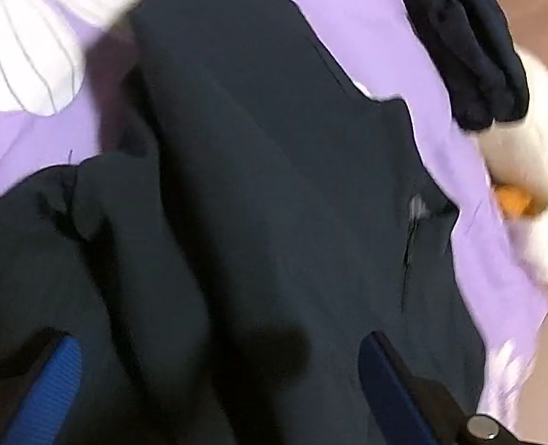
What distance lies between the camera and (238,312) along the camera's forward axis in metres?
0.151

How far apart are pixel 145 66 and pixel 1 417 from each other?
0.446 ft

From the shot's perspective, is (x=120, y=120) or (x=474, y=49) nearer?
(x=120, y=120)

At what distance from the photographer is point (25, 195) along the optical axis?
0.121 m

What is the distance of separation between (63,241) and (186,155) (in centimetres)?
5.2

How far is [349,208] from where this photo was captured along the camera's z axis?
29.5cm

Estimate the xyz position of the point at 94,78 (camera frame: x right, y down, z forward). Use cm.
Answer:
(-7.2, -5.9, 16.6)

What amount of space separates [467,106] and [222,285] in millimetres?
519

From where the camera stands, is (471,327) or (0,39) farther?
(471,327)

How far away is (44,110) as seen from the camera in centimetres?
14.2

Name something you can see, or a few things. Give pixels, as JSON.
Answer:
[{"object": "jacket", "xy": [255, 208]}]

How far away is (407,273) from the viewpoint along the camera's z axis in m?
0.374

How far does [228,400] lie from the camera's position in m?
0.152

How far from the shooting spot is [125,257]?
0.133m

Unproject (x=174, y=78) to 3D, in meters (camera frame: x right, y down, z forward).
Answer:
(-0.037, -0.055, 0.161)

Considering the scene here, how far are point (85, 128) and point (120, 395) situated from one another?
9.8 centimetres

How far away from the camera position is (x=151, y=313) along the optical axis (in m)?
0.136

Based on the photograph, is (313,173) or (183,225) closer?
(183,225)
